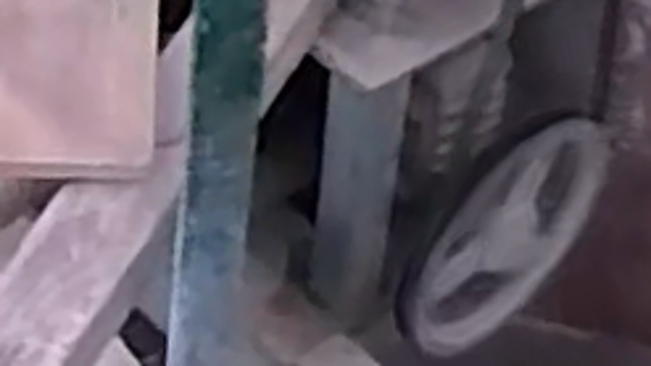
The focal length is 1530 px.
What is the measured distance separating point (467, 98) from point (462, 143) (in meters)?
0.049

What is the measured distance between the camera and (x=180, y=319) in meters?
0.871

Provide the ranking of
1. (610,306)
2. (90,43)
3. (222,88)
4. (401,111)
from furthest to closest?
1. (610,306)
2. (401,111)
3. (90,43)
4. (222,88)

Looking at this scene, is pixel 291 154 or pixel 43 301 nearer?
pixel 43 301

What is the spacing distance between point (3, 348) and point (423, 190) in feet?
1.332

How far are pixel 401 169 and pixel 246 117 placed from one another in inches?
13.42

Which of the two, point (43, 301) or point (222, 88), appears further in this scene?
point (43, 301)

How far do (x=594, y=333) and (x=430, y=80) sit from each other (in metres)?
0.774

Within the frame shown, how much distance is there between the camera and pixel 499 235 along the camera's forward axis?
115.1 centimetres

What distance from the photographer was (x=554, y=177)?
1.182m

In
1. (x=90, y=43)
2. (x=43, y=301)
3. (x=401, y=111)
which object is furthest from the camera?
(x=401, y=111)

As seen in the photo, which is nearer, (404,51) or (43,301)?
(43,301)

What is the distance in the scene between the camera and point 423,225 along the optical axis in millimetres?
1129

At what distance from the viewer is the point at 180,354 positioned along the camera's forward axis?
89.0cm

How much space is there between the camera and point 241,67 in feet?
2.523

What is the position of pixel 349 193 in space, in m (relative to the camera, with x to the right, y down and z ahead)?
(0.016, 0.007, 1.085)

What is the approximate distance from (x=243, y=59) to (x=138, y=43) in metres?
0.186

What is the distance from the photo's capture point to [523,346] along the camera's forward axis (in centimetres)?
175.8

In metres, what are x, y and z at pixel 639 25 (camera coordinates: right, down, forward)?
(0.297, -0.151, 1.478)

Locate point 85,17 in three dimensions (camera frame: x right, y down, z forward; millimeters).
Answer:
(-150, -104, 945)

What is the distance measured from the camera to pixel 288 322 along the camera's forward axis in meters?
1.150

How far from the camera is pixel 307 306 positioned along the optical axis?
1.148 metres

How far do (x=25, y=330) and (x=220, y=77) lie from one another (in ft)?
0.619
